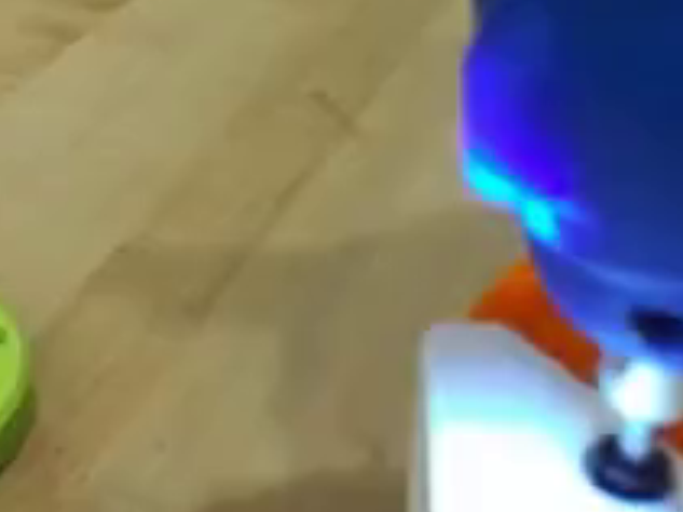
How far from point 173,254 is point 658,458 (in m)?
0.342

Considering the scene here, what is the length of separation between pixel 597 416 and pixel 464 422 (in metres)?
0.012

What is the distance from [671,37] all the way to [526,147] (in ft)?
0.057

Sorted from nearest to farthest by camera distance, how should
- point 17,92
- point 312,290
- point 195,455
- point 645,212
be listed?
point 645,212
point 195,455
point 312,290
point 17,92

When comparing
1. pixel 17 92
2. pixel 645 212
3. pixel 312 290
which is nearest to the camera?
pixel 645 212

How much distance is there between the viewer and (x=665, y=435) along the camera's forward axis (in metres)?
0.100

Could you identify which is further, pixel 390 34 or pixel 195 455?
pixel 390 34

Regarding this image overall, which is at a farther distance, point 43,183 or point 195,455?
point 43,183

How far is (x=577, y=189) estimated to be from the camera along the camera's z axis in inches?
3.61

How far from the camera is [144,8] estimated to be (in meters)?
0.562

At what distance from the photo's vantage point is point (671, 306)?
0.093 metres

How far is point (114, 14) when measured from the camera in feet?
1.818

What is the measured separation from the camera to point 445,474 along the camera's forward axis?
0.099 meters

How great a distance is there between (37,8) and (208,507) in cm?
30.0

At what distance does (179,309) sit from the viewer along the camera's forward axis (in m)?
0.407

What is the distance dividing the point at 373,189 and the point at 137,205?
0.304ft

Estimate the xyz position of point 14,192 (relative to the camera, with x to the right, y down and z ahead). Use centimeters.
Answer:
(-12.3, -2.4, 44.5)

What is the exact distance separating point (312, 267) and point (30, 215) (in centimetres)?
10.6

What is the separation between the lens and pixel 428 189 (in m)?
0.471

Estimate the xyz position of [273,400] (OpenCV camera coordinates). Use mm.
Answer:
(-21, 45, 379)

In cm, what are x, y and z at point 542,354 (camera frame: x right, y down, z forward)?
(2.0, 1.0, 11.6)

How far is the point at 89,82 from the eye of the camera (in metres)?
0.508

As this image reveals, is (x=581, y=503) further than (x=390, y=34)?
No
